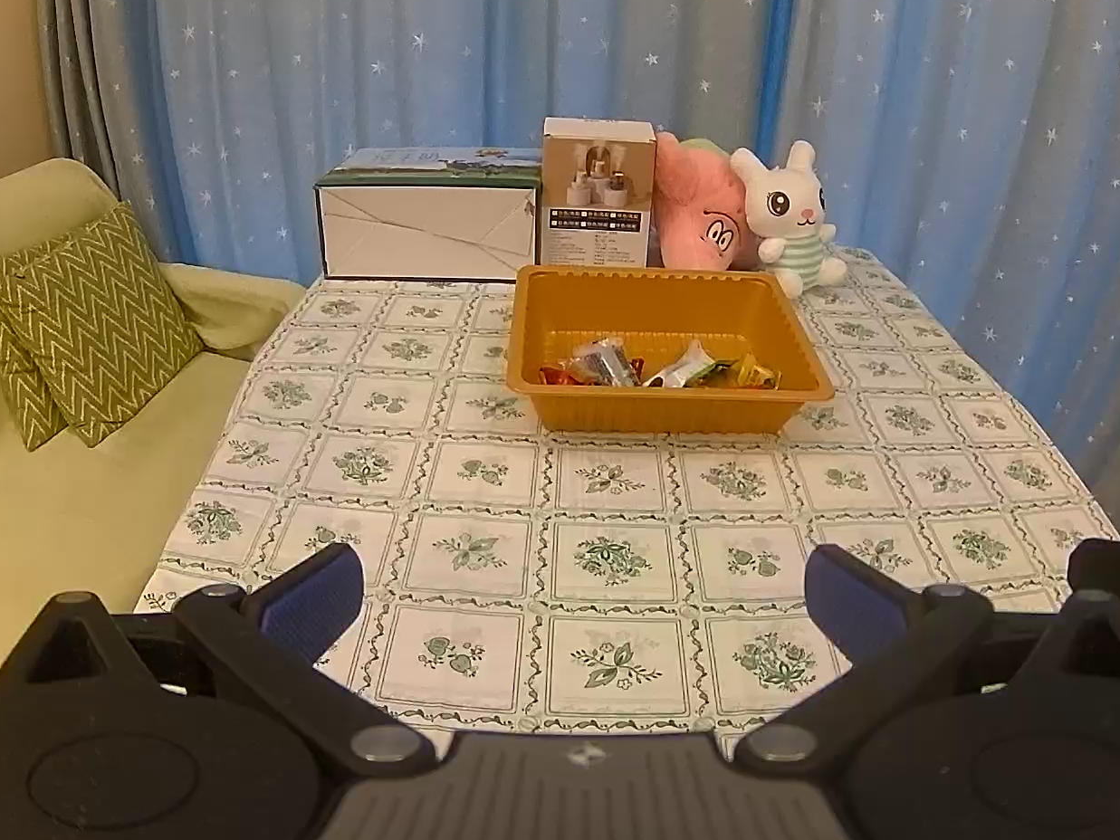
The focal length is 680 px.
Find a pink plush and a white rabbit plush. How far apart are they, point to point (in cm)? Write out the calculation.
Pink plush: pixel (700, 195), depth ≈ 80.9 cm
White rabbit plush: pixel (785, 199), depth ≈ 77.4 cm
Offset across the image ≈ 10.0 cm
Depth offset = 80.9 - 77.4 = 3.5 cm
Total distance = sqrt(offset across the image^2 + depth offset^2) = sqrt(10.0^2 + 3.5^2) = 10.6 cm
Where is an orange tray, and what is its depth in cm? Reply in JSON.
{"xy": [740, 313], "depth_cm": 71.1}
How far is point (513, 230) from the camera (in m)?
0.785
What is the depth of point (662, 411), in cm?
56.2
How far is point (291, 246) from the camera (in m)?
1.310
